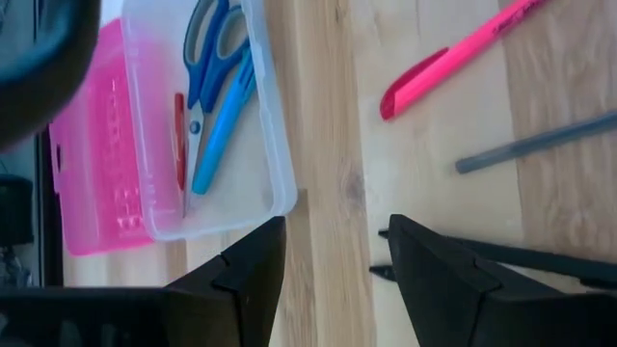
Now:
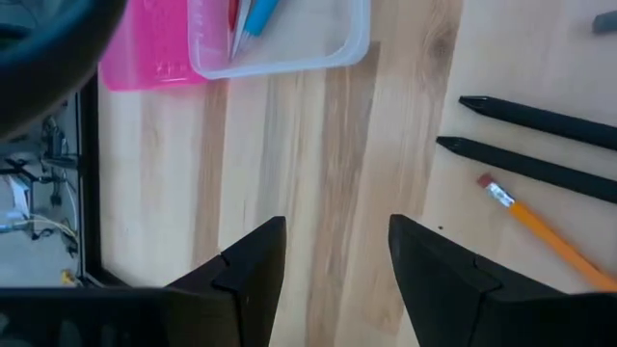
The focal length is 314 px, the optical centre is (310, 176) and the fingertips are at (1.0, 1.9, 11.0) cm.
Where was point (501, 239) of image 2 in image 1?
out of view
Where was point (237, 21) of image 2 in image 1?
[186, 181]
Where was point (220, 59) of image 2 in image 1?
[173, 217]
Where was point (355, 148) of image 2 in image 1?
[305, 284]
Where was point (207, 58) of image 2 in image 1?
[162, 219]
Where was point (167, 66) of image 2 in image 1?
[128, 223]
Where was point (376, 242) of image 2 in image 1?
out of view
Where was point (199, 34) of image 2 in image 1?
[152, 201]
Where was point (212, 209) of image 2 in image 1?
out of view
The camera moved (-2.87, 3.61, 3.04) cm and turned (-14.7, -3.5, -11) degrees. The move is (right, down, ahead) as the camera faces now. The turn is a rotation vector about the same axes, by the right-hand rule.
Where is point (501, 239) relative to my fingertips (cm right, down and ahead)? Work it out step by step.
Match in image 1: out of view, so can't triangulate
Depth ~ 17.1 cm
Right of the camera = (x - centre x) * depth / focal length = (501 - 310) * 17.1 / 314 = 10.4 cm
Down from the camera = (y - centre y) * depth / focal length = (239 - 176) * 17.1 / 314 = 3.4 cm
Offset = (right, down, depth) - fingertips = (10.4, 3.4, 17.1) - (1.0, 1.9, 11.0) = (9.4, 1.5, 6.1) cm
Between the fingers? no
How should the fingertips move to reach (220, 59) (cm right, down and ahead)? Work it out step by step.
Match in image 1: (173, 217)
Lens distortion: small
Corrected for the turn = (173, 217) rotated by (14.7, 3.5, 11) degrees = (197, 112)
Disparity in y = 112 - 59 = 53 px
Pixels from centre = 112 - 176 = -64 px
Depth = (focal length * move down - pixels from centre * move ahead) / disparity = (314 * 3.61 - (-64) * 3.04) / 53 = (1133.54 - (-194.56)) / 53 = 1328.1 / 53 = 25.1 cm
Right of the camera = (x - centre x) * depth / focal length = (220 - 310) * 25.1 / 314 = -7.2 cm
Down from the camera = (y - centre y) * depth / focal length = (59 - 176) * 25.1 / 314 = -9.4 cm
Offset = (right, down, depth) - fingertips = (-7.2, -9.4, 25.1) - (1.0, 1.9, 11.0) = (-8.2, -11.3, 14.1) cm
Between the fingers? no
